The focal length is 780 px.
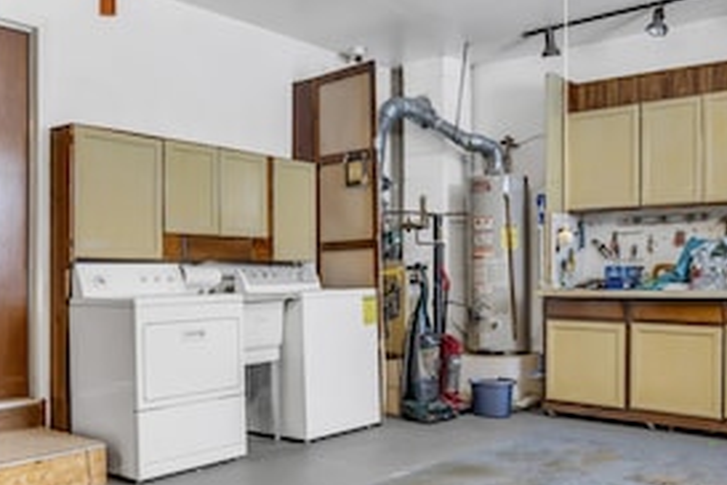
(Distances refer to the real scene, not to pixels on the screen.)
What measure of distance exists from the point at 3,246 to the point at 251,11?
2.32 metres

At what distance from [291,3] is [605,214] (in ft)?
9.10

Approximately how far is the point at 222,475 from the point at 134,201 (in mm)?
1708

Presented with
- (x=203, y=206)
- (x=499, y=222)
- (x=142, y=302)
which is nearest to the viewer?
(x=142, y=302)

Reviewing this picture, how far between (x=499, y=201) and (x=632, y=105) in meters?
1.18

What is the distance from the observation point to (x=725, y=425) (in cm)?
477

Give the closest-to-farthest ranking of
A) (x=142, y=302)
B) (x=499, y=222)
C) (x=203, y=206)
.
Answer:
1. (x=142, y=302)
2. (x=203, y=206)
3. (x=499, y=222)

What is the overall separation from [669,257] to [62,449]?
4179mm

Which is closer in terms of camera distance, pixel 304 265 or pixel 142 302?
pixel 142 302

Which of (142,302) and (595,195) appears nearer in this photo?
(142,302)

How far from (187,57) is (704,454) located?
4051 mm

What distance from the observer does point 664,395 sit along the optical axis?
16.4 feet

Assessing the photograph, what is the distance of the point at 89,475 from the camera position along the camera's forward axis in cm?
383

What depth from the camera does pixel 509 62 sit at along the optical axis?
259 inches

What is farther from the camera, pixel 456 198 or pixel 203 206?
pixel 456 198

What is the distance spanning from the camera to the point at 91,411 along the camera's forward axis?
417 cm

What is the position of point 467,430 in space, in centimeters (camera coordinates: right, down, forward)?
(68, 122, 505)

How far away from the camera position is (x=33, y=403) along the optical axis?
4.37 m

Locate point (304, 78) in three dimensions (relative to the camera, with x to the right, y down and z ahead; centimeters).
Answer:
(-46, -128, 618)

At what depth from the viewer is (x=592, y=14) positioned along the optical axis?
556 cm

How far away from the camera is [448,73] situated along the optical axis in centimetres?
661

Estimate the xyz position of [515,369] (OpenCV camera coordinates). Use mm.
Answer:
(1135, 949, 5822)

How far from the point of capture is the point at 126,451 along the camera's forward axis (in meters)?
3.94
